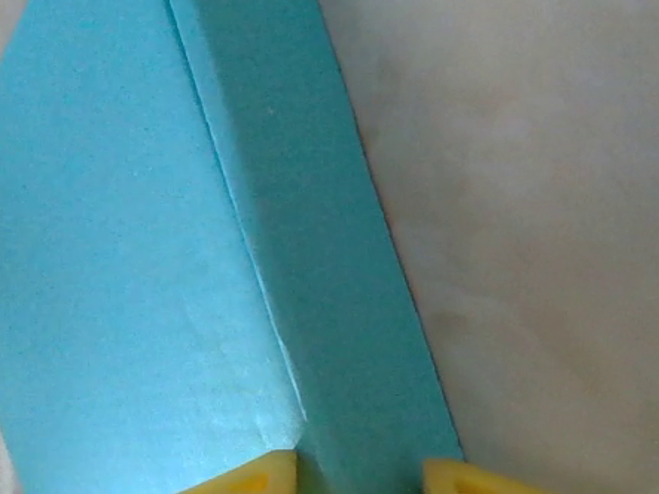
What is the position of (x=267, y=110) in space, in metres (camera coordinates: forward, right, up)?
(0.090, -0.009, 0.021)

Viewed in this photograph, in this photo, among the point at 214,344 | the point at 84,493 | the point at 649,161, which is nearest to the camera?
the point at 649,161

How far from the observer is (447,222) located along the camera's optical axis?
0.095m

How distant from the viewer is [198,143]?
0.090m

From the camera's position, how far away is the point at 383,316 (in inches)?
3.71

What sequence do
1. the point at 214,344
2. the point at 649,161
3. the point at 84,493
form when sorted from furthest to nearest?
the point at 84,493 > the point at 214,344 > the point at 649,161

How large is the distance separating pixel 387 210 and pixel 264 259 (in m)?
0.028

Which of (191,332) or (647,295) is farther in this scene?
(191,332)

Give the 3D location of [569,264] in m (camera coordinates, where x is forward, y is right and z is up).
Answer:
(0.081, 0.034, -0.002)

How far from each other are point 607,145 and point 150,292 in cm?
8.5

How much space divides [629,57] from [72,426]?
0.168 meters

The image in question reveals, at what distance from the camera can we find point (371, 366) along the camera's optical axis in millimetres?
90

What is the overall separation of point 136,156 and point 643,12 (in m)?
0.082

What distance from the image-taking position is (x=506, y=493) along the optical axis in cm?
7.5

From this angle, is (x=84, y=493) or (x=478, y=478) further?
(x=84, y=493)

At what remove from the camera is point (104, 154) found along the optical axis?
0.116 meters

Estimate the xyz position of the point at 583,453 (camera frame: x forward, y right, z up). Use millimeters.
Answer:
(84, 38, -31)

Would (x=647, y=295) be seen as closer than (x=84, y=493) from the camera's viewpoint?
Yes

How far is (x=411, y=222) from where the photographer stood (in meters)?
0.100

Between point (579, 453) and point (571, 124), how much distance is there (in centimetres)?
4.8

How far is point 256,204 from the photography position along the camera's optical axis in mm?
86

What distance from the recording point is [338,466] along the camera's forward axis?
0.276 ft

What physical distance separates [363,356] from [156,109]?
5.2 centimetres
